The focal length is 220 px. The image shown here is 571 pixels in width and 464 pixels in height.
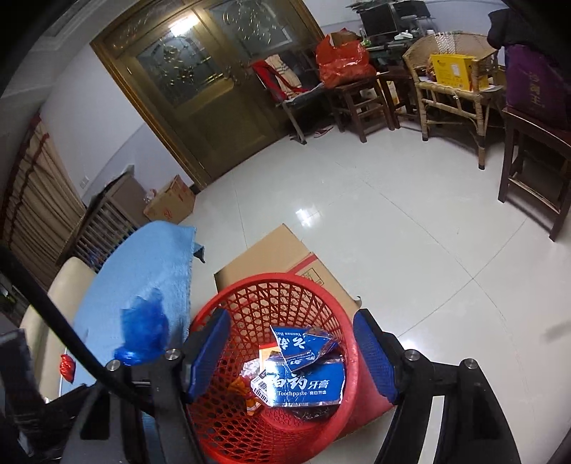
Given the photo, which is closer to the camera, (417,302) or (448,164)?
(417,302)

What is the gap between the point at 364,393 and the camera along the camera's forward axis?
23.9cm

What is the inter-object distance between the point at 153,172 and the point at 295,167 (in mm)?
1689

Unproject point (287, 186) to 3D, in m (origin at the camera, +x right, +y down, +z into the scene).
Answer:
(-0.005, -0.462, 1.532)

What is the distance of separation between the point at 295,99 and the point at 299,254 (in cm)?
169.3

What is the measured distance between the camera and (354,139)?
1560 millimetres

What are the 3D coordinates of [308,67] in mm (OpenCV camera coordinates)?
(219, -1943, 1714)

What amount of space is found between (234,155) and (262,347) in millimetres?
2463

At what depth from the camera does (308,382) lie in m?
0.209

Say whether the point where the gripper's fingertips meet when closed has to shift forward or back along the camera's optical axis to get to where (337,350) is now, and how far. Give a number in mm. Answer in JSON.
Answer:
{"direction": "forward", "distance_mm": 103}

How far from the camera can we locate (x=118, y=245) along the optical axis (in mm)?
1792

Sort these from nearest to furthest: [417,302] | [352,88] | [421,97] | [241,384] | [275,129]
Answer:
[241,384]
[417,302]
[421,97]
[352,88]
[275,129]

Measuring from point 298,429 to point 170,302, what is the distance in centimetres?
25.3

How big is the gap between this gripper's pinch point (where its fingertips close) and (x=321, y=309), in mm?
126

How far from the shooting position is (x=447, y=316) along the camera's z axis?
562 mm

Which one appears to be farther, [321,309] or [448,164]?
[448,164]

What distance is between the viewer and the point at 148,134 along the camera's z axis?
5.913ft

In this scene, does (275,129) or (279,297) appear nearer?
(279,297)

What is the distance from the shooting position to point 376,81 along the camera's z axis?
1133 millimetres

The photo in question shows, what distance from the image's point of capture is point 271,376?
22.3 cm

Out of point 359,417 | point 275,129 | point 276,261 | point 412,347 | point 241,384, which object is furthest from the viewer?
point 275,129

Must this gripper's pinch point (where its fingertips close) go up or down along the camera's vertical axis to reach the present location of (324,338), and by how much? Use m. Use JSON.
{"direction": "down", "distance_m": 0.065}

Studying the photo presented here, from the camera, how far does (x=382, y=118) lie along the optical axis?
1.553 meters

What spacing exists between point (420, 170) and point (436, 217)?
385 millimetres

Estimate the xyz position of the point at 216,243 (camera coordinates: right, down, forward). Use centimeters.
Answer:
(-51.2, -4.9, 150.4)

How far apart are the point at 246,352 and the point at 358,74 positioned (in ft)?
5.315

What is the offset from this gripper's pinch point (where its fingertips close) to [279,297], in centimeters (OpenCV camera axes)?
(-1.2, 2.5, 15.8)
